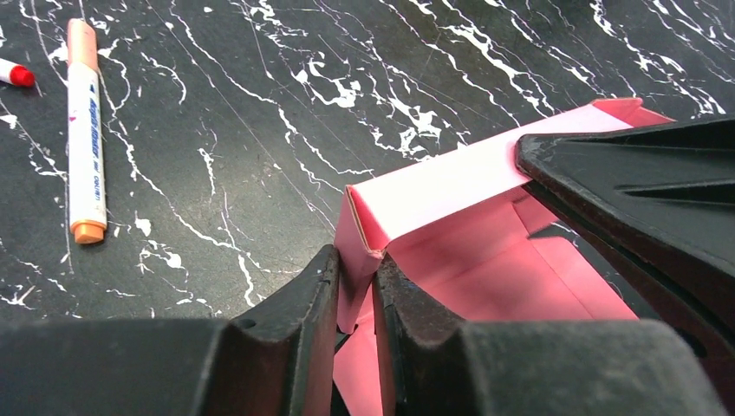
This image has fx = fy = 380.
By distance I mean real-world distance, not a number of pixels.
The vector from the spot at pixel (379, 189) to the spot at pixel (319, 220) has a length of 8.0cm.
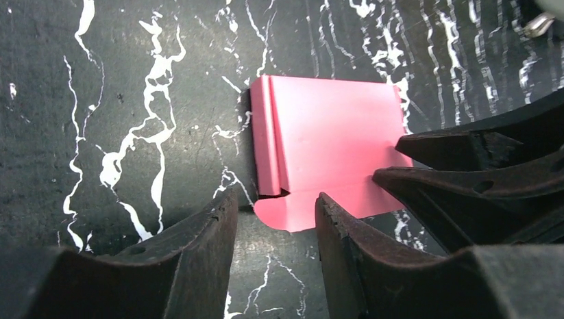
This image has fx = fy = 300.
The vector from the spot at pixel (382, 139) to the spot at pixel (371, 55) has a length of 9.7cm.
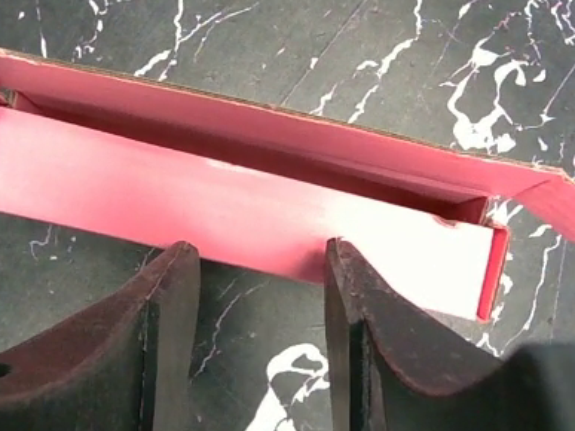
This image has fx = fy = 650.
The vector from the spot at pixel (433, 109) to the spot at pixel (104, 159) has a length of 13.8cm.
